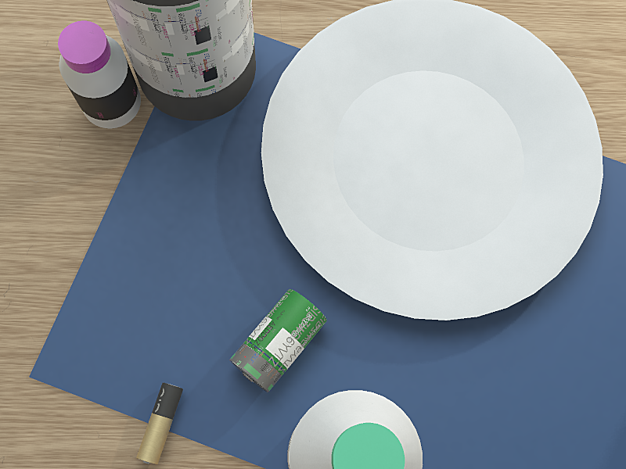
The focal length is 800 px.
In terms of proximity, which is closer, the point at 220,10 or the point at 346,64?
the point at 220,10

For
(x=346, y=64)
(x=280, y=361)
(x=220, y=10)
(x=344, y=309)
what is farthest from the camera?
(x=346, y=64)

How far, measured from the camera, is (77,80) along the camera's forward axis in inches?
20.18

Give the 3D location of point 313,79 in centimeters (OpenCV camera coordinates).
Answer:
(0.0, -11.2, 57.5)

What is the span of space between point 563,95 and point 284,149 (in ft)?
0.675

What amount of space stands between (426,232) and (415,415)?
0.413 feet

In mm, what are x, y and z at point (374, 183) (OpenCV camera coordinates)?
(44, -36, 568)

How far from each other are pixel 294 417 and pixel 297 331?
62 mm

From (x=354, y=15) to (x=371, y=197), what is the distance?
13.6 cm

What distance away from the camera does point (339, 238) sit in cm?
54.9

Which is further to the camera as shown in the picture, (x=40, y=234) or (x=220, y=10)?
(x=40, y=234)

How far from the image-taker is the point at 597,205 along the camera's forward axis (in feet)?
1.812

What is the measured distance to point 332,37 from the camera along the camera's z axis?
1.905ft

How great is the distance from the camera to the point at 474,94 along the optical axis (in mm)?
589

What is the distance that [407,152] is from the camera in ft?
1.886

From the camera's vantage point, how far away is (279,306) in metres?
0.519

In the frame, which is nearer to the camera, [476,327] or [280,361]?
[280,361]

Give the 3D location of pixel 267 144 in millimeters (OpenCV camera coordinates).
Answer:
(-32, -62, 555)

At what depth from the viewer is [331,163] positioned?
0.570 metres

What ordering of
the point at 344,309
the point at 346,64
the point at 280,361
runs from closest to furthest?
the point at 280,361 → the point at 344,309 → the point at 346,64

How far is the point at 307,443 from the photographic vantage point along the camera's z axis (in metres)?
0.376

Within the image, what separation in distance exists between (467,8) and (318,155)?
0.518ft

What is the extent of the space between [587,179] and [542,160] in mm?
34
